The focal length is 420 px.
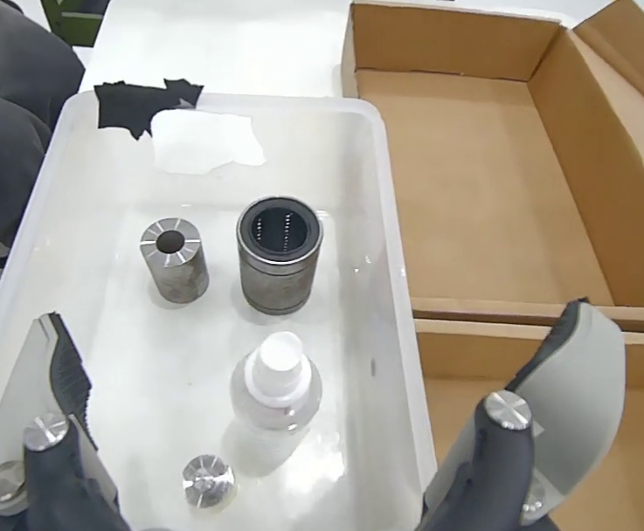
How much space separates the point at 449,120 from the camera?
1.390 ft

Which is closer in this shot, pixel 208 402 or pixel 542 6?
pixel 208 402

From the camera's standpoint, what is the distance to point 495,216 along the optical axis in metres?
0.365

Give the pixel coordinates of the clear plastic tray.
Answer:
(12,251)

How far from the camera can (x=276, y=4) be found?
507 millimetres

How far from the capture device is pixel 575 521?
244 mm

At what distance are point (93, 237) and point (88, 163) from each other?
0.186 ft

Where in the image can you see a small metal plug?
(208,479)

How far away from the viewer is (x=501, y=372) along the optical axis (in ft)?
0.892

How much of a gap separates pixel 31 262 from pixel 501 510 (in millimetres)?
222

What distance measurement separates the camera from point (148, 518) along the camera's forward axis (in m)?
0.222

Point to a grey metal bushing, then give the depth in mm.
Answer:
(172, 259), 254 mm

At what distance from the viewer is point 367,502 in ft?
0.754

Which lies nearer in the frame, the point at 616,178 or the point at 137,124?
the point at 137,124

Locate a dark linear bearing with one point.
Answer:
(280, 267)

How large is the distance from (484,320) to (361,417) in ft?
0.307

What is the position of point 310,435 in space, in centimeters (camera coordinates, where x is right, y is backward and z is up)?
(-0.8, -25.8, -10.7)

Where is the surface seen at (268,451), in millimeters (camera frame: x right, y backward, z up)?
(-34, -250, -115)

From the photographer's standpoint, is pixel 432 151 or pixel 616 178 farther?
pixel 432 151

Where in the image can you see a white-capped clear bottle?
(276,387)

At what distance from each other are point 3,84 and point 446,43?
1.875ft

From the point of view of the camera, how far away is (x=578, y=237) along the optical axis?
0.361 meters
